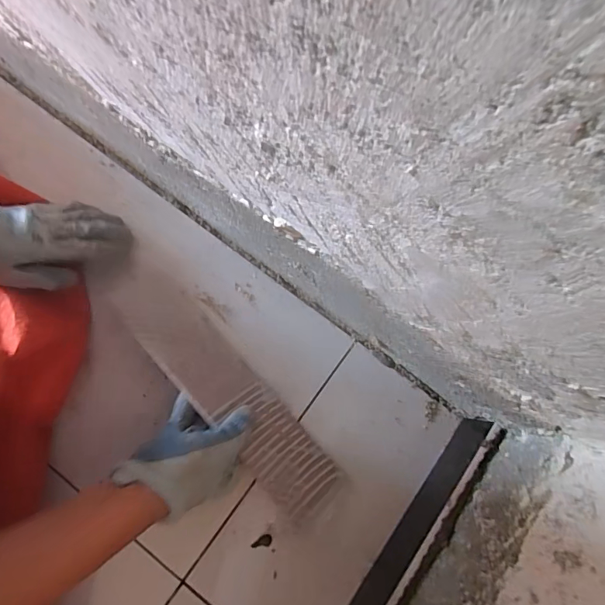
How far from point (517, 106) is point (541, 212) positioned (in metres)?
0.048

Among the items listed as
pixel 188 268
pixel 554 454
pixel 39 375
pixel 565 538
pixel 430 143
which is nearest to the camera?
pixel 430 143

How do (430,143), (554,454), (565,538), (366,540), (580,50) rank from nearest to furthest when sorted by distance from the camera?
1. (580,50)
2. (430,143)
3. (565,538)
4. (554,454)
5. (366,540)

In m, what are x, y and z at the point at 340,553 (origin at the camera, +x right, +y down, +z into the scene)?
(0.041, 0.270, 0.483)

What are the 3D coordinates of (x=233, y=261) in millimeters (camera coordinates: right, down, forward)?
(-88, -54, 554)

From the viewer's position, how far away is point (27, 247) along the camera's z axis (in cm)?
46.2

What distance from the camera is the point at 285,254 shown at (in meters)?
0.443

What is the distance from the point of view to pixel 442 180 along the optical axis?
0.599ft

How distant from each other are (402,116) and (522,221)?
6.4cm

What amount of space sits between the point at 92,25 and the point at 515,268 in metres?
0.299

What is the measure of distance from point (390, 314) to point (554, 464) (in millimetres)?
173

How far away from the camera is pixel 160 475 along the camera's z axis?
366 millimetres

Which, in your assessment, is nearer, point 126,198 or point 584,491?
point 584,491

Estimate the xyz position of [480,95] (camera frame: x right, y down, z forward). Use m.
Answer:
(0.056, -0.065, 0.136)

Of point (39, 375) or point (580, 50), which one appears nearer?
point (580, 50)

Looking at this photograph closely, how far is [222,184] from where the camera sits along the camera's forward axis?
0.378m

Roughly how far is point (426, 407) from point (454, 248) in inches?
13.42

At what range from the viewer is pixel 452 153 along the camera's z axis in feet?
0.544

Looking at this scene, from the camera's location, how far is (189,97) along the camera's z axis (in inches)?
10.76

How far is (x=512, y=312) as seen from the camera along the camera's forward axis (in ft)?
0.808

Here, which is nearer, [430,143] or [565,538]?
[430,143]

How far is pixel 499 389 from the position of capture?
0.368 meters

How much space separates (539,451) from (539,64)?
1.148 feet
